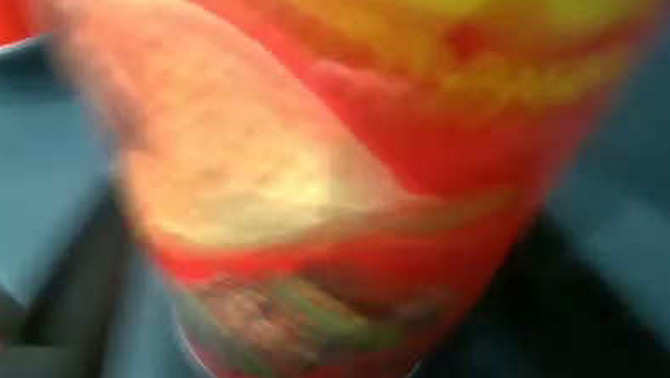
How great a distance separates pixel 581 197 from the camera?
18.8 cm

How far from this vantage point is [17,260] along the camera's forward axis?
0.164 m

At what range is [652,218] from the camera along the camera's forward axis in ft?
0.603

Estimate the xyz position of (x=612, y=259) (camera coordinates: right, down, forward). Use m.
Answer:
(0.082, 0.021, 0.176)

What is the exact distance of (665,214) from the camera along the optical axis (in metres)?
0.184

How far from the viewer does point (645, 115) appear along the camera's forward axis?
0.203m

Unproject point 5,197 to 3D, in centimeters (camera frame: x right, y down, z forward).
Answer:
(-11.0, 0.3, 17.6)

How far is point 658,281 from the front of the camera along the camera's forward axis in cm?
17.3

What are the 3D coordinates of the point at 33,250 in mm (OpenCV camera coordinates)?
(-95, 19, 166)

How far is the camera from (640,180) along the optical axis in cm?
19.0

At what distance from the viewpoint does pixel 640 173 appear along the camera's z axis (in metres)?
0.192

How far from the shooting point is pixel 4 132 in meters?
0.187
